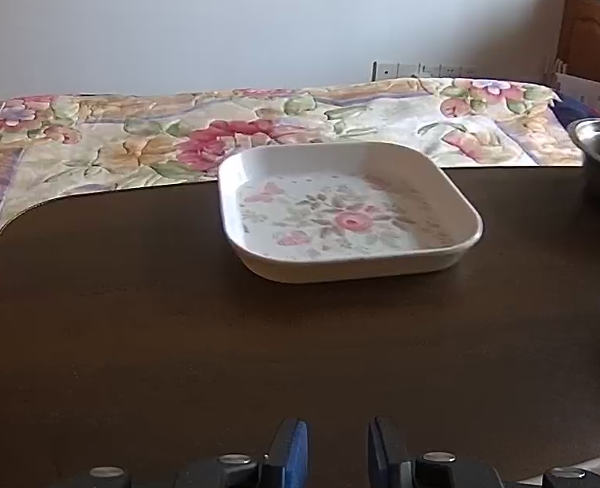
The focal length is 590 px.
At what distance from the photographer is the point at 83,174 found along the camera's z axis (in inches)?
37.77

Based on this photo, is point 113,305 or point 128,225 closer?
point 113,305

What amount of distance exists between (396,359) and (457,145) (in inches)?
35.46

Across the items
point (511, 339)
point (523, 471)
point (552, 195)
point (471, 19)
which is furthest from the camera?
point (471, 19)

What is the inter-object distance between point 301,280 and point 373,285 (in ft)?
0.128

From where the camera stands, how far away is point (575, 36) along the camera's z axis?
198.8 centimetres

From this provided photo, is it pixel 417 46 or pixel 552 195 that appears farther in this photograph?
pixel 417 46

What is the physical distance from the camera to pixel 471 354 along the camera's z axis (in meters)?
0.269

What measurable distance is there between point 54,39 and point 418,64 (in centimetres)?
130.2

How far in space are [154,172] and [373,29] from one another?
130.4 centimetres

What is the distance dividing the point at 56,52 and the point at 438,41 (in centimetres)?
135.7

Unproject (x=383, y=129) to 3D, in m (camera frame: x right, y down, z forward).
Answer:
(0.166, -0.234, 1.179)

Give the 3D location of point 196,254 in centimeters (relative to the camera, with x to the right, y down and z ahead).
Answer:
(-5.9, 0.6, 33.6)

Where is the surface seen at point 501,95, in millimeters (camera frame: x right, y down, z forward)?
(476, -363, 1335)

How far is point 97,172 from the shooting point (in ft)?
3.187

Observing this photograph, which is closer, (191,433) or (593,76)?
(191,433)

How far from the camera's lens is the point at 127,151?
3.461 feet

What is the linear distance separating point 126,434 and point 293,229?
0.554 ft

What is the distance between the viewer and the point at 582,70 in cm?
198.0

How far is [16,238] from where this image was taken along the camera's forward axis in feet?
1.169

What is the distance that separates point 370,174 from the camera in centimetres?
42.0

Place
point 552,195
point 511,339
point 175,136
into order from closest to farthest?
point 511,339 < point 552,195 < point 175,136

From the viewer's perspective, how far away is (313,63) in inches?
80.45
